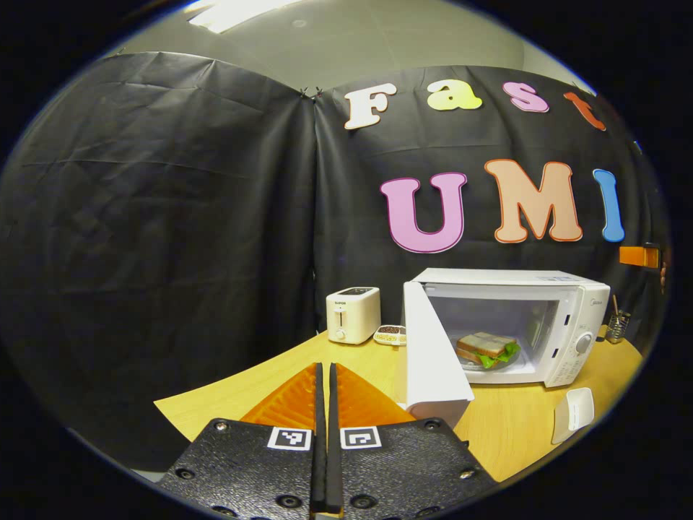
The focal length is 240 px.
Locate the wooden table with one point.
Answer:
(512, 426)

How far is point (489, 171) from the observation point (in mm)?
578

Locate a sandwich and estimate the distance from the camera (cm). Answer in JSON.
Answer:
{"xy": [487, 348], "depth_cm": 34.6}

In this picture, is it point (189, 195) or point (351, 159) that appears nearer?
point (189, 195)

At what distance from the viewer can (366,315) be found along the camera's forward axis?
66.6 centimetres

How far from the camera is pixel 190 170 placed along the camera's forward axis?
50.6cm

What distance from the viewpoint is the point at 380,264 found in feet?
2.784

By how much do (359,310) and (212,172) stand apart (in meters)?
0.644

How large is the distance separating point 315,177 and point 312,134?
272 mm

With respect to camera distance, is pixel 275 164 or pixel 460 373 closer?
pixel 460 373

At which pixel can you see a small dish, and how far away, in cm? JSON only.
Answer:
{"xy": [390, 334], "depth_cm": 69.4}

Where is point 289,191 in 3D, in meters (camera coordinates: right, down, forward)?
(-0.217, -0.301, 0.835)

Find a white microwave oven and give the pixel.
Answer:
[555, 318]

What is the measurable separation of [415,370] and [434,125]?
897mm

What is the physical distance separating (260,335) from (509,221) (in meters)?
0.905

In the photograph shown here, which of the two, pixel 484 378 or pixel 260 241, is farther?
pixel 260 241

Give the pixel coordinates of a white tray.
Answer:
(574, 412)

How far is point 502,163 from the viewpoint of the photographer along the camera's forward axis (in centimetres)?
54.9

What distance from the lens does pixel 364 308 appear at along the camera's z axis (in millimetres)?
657

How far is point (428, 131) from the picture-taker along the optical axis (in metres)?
0.693

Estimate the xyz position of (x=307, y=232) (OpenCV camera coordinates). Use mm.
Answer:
(-158, -128, 916)

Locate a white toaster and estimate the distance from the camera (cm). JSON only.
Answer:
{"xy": [354, 314], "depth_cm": 63.5}

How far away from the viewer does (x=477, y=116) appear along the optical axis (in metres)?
0.579
